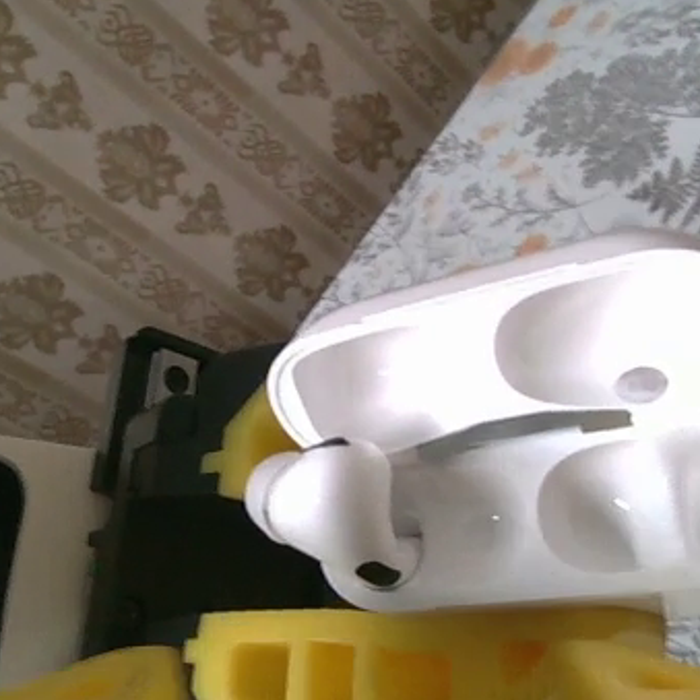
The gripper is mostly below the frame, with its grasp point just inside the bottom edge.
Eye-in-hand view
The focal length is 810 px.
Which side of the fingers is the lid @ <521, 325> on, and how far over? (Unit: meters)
0.018 meters to the right
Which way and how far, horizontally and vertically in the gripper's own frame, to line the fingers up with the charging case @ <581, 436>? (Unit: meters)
0.027 meters to the right, then 0.021 meters up
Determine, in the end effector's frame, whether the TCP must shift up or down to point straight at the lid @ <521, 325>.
up
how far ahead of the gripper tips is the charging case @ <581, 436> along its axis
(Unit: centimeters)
about 2.1 centimeters
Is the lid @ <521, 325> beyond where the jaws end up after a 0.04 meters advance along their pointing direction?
no
